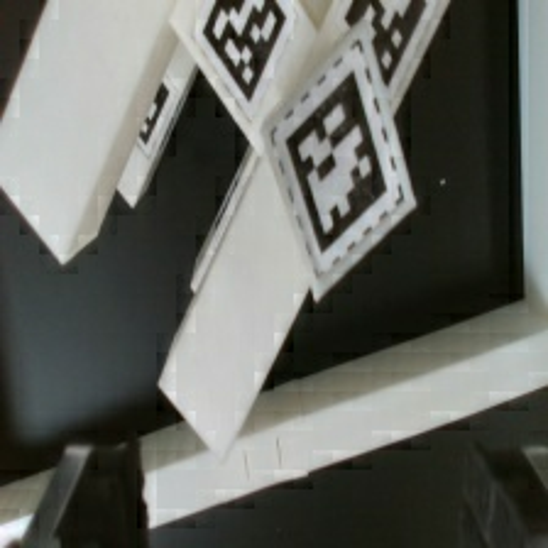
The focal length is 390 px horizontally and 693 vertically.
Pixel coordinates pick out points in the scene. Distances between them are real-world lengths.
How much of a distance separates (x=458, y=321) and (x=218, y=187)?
6.31 inches

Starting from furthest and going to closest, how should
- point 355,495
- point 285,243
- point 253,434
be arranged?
point 355,495, point 253,434, point 285,243

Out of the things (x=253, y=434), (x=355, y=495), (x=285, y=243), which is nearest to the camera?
(x=285, y=243)

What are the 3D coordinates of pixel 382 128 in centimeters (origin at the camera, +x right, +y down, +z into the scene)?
(2.6, -2.0, 9.7)

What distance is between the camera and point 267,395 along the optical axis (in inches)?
9.77

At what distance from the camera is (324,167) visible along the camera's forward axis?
0.098 m

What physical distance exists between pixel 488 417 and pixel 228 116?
203mm

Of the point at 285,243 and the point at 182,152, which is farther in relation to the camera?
the point at 182,152

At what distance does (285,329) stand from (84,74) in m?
0.081

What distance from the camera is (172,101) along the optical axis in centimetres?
19.5

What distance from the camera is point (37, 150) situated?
0.416ft

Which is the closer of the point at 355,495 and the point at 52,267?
the point at 52,267

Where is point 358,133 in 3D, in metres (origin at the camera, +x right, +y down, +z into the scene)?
(0.020, -0.019, 0.097)

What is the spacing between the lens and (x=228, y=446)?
14.4 centimetres

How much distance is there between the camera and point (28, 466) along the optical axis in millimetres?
249

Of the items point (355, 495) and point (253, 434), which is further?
point (355, 495)

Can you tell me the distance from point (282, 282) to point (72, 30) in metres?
0.081

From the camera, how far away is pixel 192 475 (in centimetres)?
22.4

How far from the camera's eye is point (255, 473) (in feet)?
0.740

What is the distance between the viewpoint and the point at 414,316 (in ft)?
0.816

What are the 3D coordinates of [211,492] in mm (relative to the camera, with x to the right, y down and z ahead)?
(-39, 73, 226)

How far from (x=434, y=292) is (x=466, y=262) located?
2.2cm
